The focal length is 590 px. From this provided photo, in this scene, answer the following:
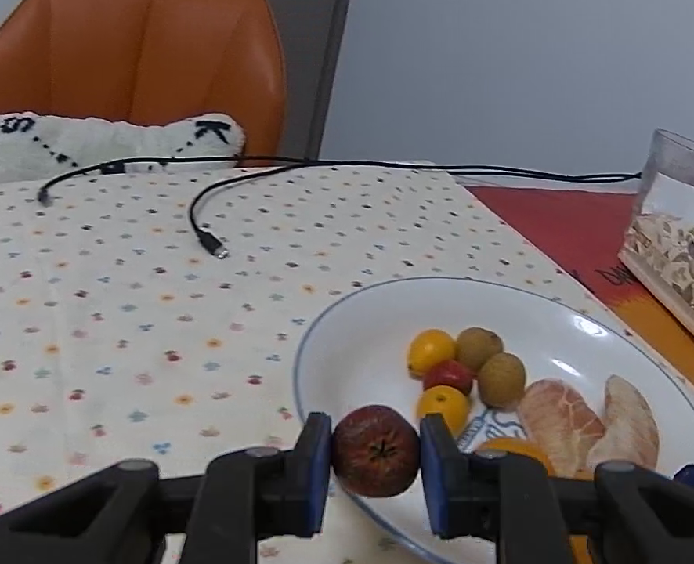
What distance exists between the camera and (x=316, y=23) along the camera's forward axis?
1.700 metres

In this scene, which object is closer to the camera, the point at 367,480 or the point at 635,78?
the point at 367,480

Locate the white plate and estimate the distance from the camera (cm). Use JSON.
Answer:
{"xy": [354, 330], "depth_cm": 29.0}

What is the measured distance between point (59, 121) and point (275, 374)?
0.597m

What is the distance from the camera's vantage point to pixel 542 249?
1.661 feet

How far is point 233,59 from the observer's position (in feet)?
2.530

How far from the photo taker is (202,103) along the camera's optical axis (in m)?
0.798

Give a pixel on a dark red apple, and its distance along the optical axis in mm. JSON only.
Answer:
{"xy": [376, 450], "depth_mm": 131}

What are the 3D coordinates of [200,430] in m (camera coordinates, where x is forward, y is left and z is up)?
(0.252, 0.066, -0.067)

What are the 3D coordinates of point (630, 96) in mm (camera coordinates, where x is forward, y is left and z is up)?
(895, -491, 327)

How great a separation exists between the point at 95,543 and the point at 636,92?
103.7cm

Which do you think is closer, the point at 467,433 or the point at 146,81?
the point at 467,433

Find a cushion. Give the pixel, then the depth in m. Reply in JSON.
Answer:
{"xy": [72, 150], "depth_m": 0.694}

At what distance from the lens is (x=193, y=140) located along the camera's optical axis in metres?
0.729

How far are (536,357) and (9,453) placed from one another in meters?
0.280

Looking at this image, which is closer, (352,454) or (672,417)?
(352,454)

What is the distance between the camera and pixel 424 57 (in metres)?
1.392

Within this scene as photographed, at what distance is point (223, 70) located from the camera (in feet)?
2.555

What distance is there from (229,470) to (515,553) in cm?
5.1

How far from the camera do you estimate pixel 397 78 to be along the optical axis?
1507 mm
